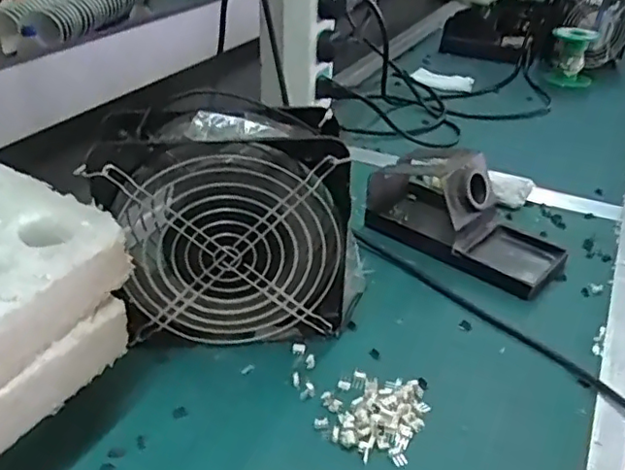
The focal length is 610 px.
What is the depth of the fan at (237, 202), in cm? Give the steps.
Opposite edges: (73, 173), (351, 173)
Actual size ≈ 18.0 cm
Size in pixels = 351 − 73 = 278 px
Distance = focal length × actual size / size in pixels = 610 × 18.0 / 278 = 39.5 cm
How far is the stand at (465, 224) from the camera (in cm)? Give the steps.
Opposite edges: (370, 173), (564, 264)
Actual size ≈ 17.8 cm
Size in pixels = √((564 − 370)² + (264 − 173)²) = 214 px
Distance = focal length × actual size / size in pixels = 610 × 17.8 / 214 = 50.7 cm
